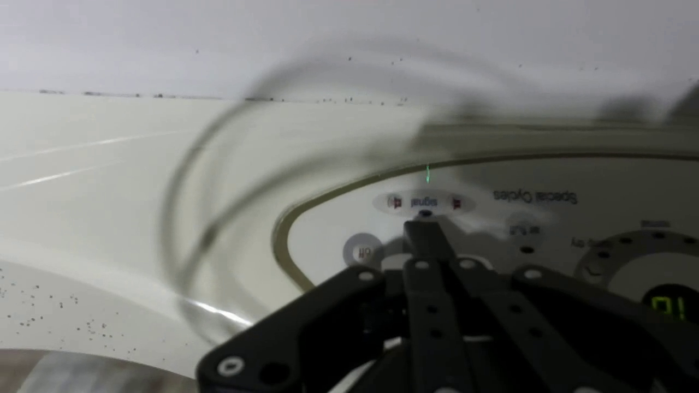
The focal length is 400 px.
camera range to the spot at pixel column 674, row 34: 18.6cm
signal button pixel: column 425, row 202
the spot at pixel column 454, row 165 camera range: 19.6cm
